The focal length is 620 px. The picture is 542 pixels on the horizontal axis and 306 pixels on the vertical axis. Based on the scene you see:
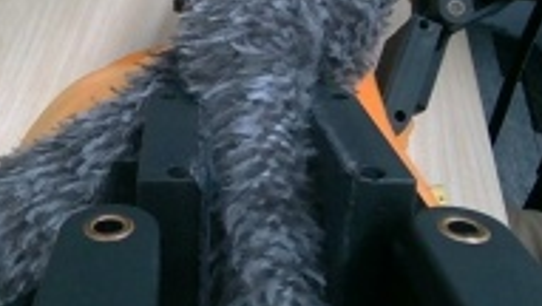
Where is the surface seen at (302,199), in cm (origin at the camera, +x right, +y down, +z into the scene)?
(0.4, 0.6, 8.6)

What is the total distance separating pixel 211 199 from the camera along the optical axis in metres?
0.09

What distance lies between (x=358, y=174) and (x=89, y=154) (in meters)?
0.04

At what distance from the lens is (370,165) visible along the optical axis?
3.15 inches

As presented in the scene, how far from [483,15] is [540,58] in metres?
1.49

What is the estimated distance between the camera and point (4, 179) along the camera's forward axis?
0.283 ft

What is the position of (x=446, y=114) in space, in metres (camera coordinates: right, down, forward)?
(0.084, -0.019, 0.310)

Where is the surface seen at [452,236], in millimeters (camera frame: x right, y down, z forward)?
(20, 9, 74)

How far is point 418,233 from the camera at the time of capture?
0.242 feet

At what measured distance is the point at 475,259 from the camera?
7.0 cm

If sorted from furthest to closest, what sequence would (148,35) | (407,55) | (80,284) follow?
(148,35), (407,55), (80,284)

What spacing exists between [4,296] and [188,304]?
0.081ft

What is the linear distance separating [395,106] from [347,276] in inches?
3.56

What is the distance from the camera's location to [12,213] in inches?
3.30

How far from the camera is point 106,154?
0.09 m

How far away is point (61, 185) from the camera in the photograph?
0.286ft

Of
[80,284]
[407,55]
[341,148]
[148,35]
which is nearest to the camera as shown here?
[80,284]

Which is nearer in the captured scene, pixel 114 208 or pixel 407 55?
pixel 114 208

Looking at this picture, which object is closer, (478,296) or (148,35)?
(478,296)

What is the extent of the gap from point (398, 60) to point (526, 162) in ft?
3.99

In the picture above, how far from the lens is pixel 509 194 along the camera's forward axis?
1.22m

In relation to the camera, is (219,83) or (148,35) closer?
(219,83)
